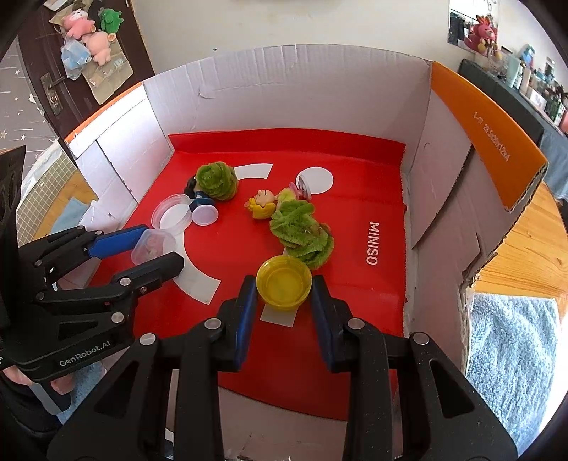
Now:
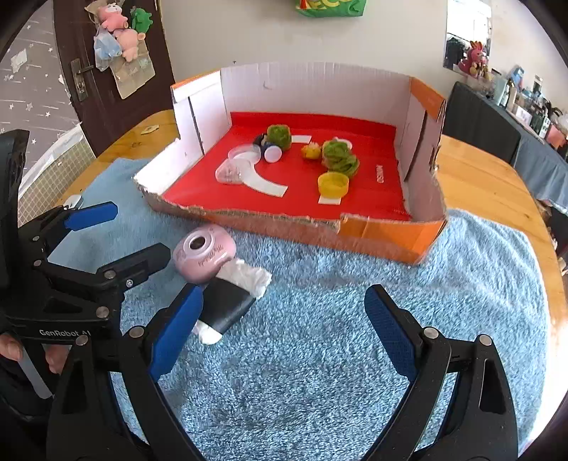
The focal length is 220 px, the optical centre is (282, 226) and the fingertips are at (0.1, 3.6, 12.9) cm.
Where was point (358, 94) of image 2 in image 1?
[342, 93]
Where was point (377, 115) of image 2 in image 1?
[374, 125]
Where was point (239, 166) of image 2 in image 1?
[162, 239]
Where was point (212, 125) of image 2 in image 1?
[142, 161]
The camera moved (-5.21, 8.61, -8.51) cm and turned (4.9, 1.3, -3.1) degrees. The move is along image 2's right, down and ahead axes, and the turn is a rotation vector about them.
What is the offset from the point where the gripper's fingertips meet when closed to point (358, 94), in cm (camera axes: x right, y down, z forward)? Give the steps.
In image 1: (342, 93)
Lens distortion: too large to triangulate
Estimated depth ≈ 23.9 cm
Right of the camera ≈ 10.1 cm
Down from the camera ≈ -17.5 cm
From the fingertips = (right, down, depth) - fingertips = (10.1, -17.5, 23.9) - (0.1, 3.6, 12.9) = (10.0, -21.1, 11.0) cm
Would closing now pinch that exact spot? no
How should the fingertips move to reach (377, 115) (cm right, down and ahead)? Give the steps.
In image 1: (374, 125)
Lens distortion: too large to triangulate
Estimated depth ≈ 24.9 cm
Right of the camera ≈ 12.9 cm
Down from the camera ≈ -15.1 cm
From the fingertips = (right, down, depth) - fingertips = (12.9, -15.1, 24.9) - (0.1, 3.6, 12.9) = (12.8, -18.7, 12.0) cm
Would closing now pinch that exact spot? no
